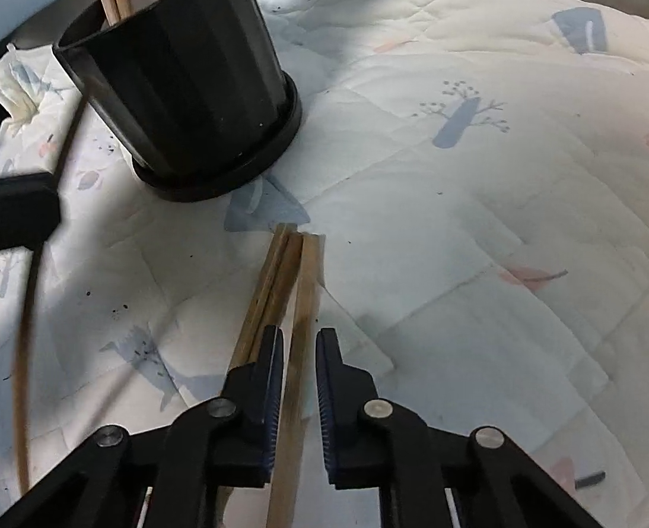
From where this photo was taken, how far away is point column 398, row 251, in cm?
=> Close to 16 cm.
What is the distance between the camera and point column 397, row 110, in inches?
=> Roughly 8 in from the viewpoint.
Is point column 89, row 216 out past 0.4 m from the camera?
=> No.
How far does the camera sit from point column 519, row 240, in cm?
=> The depth is 15 cm.
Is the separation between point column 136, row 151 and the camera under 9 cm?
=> No.
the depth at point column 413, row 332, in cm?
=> Depth: 14 cm.
